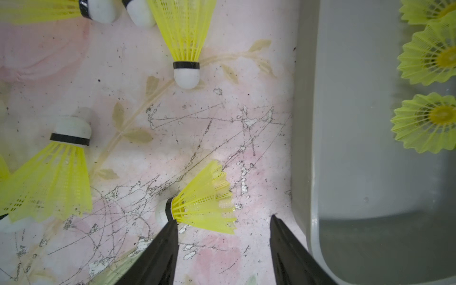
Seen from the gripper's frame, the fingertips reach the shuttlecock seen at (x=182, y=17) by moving 0.036 meters to the left, 0.113 meters up and 0.104 meters forward.
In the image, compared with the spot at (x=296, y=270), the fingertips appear higher.
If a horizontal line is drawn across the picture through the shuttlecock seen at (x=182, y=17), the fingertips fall below it.
